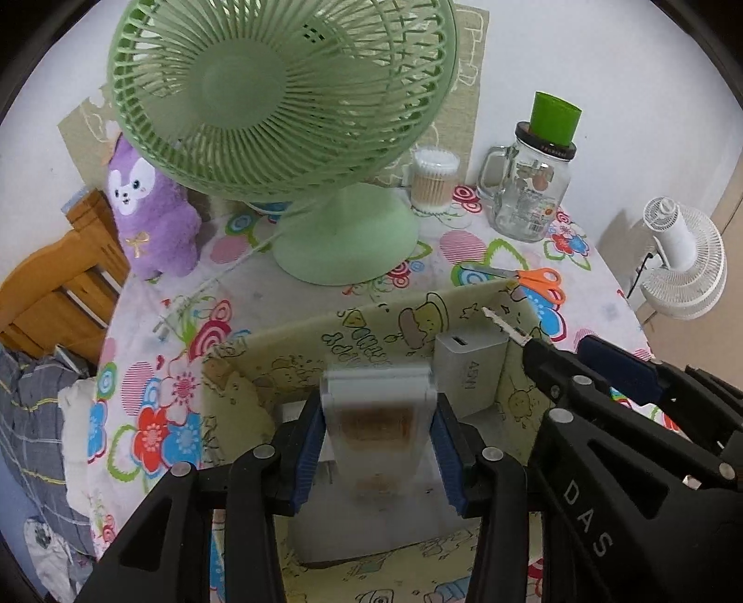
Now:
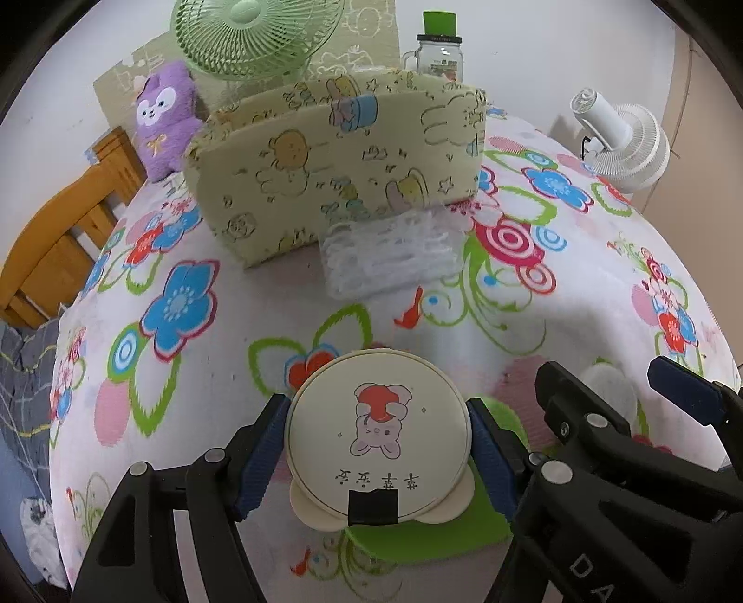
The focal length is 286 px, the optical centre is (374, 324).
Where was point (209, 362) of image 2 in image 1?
out of view
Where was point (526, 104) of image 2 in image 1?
[596, 198]
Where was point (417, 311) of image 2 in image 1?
out of view
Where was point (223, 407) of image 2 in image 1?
out of view
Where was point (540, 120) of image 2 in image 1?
[603, 214]
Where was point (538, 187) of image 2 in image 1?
hidden
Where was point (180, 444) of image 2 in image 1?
out of view
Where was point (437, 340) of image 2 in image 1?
out of view
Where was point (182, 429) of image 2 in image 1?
out of view
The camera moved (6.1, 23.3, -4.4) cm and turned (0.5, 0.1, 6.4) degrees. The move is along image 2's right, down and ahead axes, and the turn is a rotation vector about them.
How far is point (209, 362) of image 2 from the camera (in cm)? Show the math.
Match in image 1: out of view, so can't triangulate
Depth ≈ 15.6 cm
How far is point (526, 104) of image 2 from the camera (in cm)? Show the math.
Match in image 1: (596, 198)
Lens distortion: too large to triangulate
Depth ≈ 47.8 cm
